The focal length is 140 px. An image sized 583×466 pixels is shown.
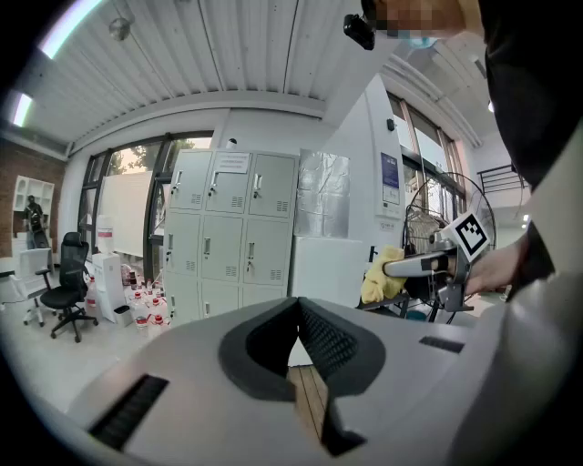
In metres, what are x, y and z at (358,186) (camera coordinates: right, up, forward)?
(0.741, 0.531, 1.458)

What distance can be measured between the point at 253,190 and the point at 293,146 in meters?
0.86

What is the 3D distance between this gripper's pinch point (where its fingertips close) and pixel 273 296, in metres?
0.87

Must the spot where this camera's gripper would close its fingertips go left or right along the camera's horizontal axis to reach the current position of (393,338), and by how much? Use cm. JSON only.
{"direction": "right", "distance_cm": 4.0}

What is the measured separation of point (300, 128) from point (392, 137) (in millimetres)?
1384

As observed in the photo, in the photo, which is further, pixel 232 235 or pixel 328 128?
pixel 328 128

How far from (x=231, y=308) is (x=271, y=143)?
1576 millimetres

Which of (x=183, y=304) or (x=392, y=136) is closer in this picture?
(x=183, y=304)

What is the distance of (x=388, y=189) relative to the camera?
1496 mm

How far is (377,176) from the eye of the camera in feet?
4.84

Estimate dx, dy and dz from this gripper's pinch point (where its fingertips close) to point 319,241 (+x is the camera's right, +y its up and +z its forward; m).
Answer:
(0.155, -0.008, 0.766)

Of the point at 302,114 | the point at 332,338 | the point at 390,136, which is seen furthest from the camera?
the point at 390,136

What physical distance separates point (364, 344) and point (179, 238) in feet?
3.60

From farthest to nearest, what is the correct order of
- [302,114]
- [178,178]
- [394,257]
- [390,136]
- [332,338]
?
[390,136] > [302,114] > [178,178] > [394,257] > [332,338]

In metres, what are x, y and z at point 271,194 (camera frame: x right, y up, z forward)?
(-0.144, 0.247, 0.874)

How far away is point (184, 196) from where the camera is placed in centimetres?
78.7

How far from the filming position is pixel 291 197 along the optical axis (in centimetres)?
89.3

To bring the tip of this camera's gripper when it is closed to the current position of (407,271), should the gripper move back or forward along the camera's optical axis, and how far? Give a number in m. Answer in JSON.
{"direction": "forward", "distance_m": 0.070}

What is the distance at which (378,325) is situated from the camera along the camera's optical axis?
0.06 metres

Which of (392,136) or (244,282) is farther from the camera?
(392,136)

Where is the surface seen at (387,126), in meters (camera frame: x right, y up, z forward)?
(1.393, 1.584, 1.509)

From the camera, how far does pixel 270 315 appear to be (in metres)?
0.08

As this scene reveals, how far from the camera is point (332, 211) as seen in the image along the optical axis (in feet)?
3.34

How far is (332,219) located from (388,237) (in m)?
1.05

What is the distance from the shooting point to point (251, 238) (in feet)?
2.81

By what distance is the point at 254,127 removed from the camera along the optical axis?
4.244 ft

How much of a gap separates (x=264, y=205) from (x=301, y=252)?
1.272 feet
